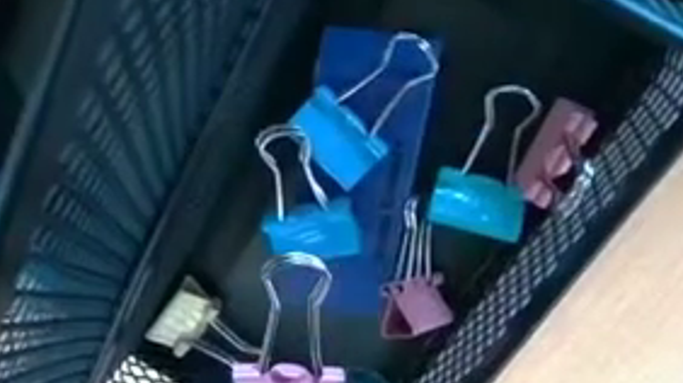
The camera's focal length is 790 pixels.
A string stretched from the spot at pixel (604, 267) to the spot at pixel (211, 330) would measure 0.076 m.
The estimated depth of the spot at pixel (492, 88) from the camera is 0.141 m.
The spot at pixel (521, 192) appears at a camera distance of 0.144 m.
